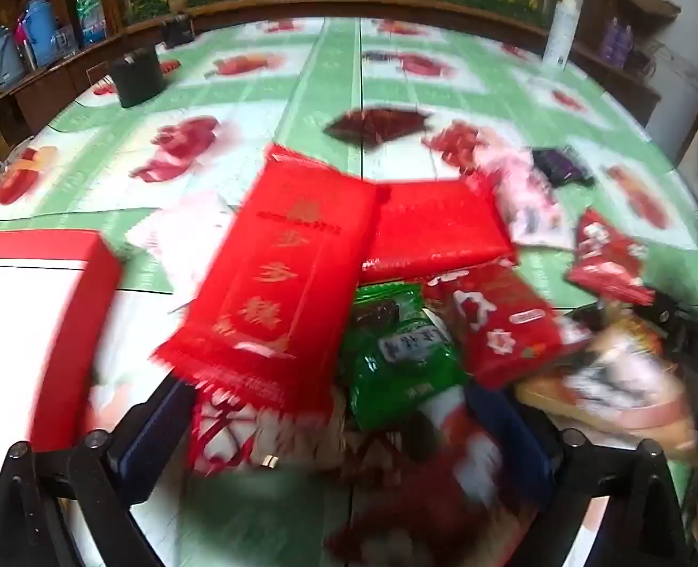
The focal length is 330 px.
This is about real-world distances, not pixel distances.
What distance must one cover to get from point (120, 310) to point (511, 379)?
0.172 metres

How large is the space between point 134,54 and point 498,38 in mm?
1252

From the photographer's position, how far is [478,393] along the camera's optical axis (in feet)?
0.343

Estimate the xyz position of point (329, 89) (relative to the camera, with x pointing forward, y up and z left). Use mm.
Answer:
(266, 179, 17)

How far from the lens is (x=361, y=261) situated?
0.133 meters

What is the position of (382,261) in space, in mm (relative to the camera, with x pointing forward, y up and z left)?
(141, 10, -14)

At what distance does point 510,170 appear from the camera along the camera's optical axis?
0.549 feet

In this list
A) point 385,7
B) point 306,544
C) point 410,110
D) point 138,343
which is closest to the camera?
point 306,544

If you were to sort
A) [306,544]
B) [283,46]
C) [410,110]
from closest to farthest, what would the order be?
1. [306,544]
2. [410,110]
3. [283,46]

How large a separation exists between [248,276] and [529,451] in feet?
0.359

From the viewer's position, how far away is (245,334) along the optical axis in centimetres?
10.9

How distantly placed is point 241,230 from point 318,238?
0.032m

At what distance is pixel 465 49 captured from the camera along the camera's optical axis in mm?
402

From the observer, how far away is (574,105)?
12.97 inches

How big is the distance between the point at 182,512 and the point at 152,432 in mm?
48

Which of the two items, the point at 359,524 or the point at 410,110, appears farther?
the point at 410,110

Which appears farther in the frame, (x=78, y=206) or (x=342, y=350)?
(x=78, y=206)

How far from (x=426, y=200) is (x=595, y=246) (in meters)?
0.114

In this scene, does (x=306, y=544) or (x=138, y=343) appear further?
(x=138, y=343)

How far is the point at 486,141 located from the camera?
0.232 metres

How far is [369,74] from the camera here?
0.295 m

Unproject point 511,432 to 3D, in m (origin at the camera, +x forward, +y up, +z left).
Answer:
(0.080, -0.043, -0.048)

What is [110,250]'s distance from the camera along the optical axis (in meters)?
0.134
